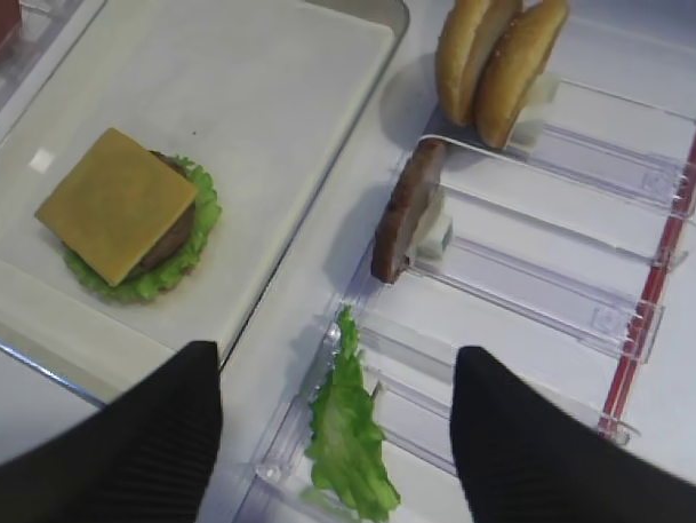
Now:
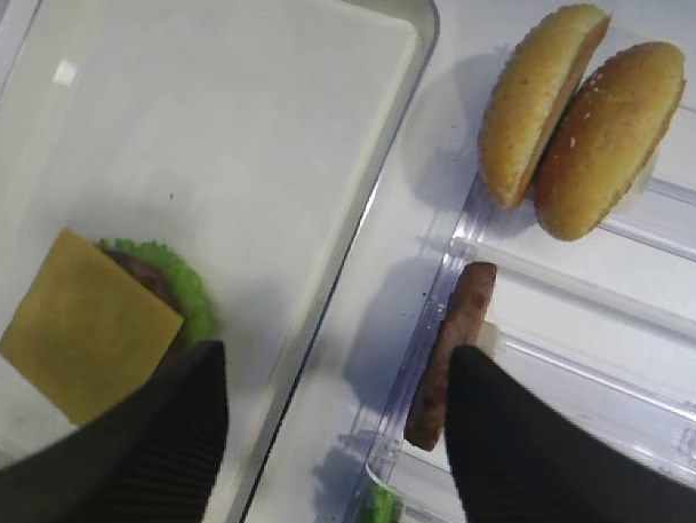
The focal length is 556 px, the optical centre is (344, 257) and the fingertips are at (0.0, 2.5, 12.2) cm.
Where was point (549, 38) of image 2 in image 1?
out of view
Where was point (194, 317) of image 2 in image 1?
[204, 205]
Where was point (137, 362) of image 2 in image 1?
[155, 221]
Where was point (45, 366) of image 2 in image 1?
[74, 225]
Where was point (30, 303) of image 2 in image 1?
[71, 180]
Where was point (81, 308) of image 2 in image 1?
[114, 182]
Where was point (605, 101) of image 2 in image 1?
[518, 25]
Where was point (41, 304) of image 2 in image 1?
[80, 180]
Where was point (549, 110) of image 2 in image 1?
[480, 20]
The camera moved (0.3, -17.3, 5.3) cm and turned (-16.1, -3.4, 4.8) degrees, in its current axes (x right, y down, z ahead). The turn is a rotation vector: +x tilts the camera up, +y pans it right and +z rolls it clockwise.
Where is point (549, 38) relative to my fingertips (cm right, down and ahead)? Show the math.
In image 1: out of view, so can't triangulate
Depth ≈ 22.4 cm
Right of the camera ≈ 8.1 cm
Down from the camera ≈ -8.7 cm
From the fingertips = (right, down, depth) - fingertips = (8.1, -8.7, 22.4) - (0.0, 2.5, 12.2) = (8.1, -11.2, 10.2) cm
Is that point where the fingertips would close? no
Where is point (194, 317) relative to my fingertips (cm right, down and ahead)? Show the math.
In image 1: (204, 205)
Lens distortion: small
Corrected for the turn = (204, 205) rotated by (16.1, 3.4, -4.8) degrees = (220, 52)
Parallax in y = 52 - 317 = -265 px
Pixels from centre = 52 - 257 = -205 px
Depth = (focal length · move down - pixels from centre · move ahead) / parallax = (556 · (-17.3) - (-205) · 5.3) / (-265) = (-9618.8 - (-1086.5)) / (-265) = -8532.3 / (-265) = 32.2 cm
Right of the camera = (x - centre x) · depth / focal length = (194 - 344) · 32.2 / 556 = -8.7 cm
Down from the camera = (y - centre y) · depth / focal length = (317 - 257) · 32.2 / 556 = 3.5 cm
From the fingertips = (right, down, depth) - fingertips = (-8.7, 3.5, 32.2) - (0.0, 2.5, 12.2) = (-8.7, 1.0, 20.0) cm
Is that point where the fingertips would close? no
